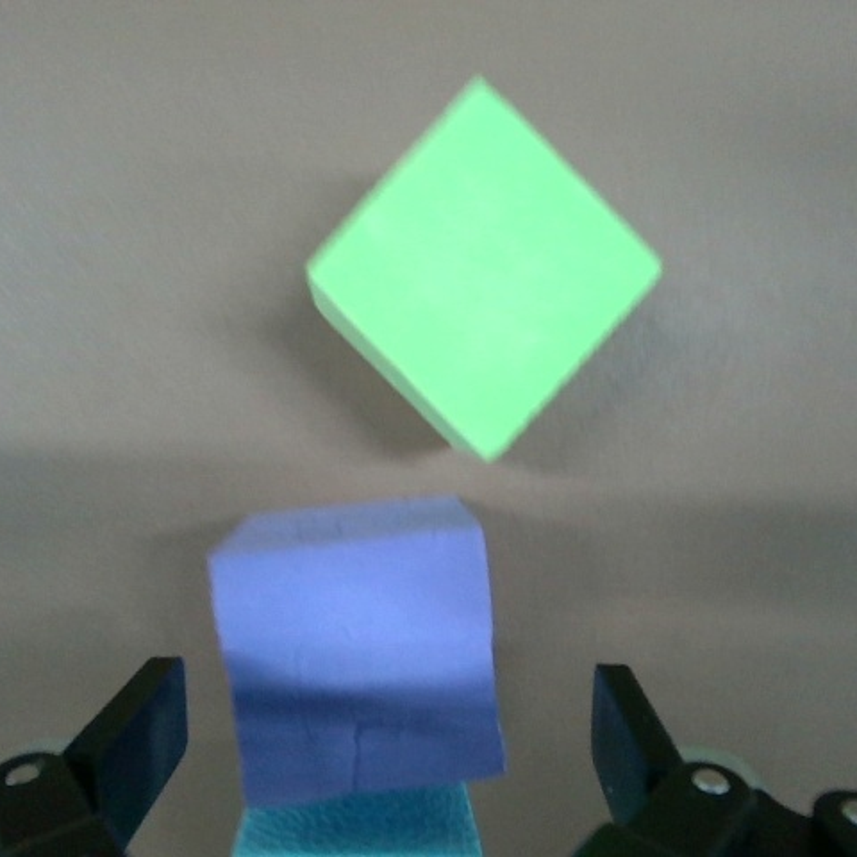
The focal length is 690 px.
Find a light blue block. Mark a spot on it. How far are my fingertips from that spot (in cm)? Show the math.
Where the fingertips would meet: at (390, 697), depth: about 16.4 cm
Light blue block: at (359, 832), depth: about 14.0 cm
Ahead = object depth - fingertip depth = 14.0 - 16.4 = -2.4 cm
Right of the fingertips: about -0.5 cm
Down from the fingertips: about 1.8 cm
Total distance = sqrt(ahead^2 + right^2 + down^2) = sqrt((-2.4)^2 + (-0.5)^2 + 1.8^2) = 3.0 cm
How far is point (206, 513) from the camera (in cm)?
20.8
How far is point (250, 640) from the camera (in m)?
0.13
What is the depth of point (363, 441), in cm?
21.1
